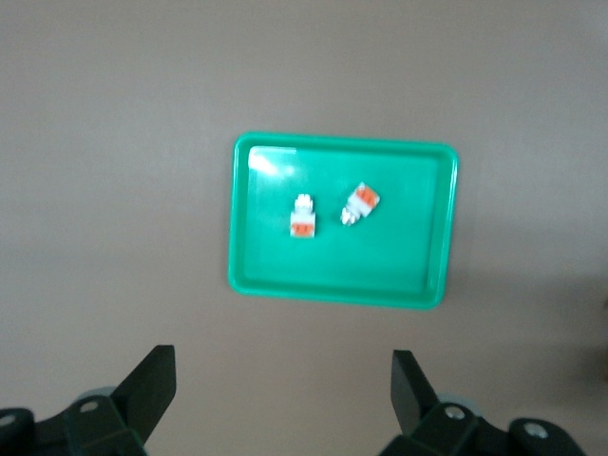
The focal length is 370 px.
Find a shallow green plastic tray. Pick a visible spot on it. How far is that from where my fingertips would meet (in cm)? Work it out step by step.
Where the fingertips would meet: at (283, 371), depth ≈ 16.4 cm
Shallow green plastic tray: at (387, 260), depth ≈ 58.9 cm
Forward = object depth − fingertip depth = 58.9 − 16.4 = 42.5 cm
Right of the fingertips ≈ 13.8 cm
Down from the fingertips ≈ -1.6 cm
Straight-line distance = √(forward² + right² + down²) = √(42.5² + 13.8² + (-1.6)²) = 44.7 cm
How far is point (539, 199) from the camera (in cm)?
56.6
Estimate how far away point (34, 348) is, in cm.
63.7
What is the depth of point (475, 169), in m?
0.565
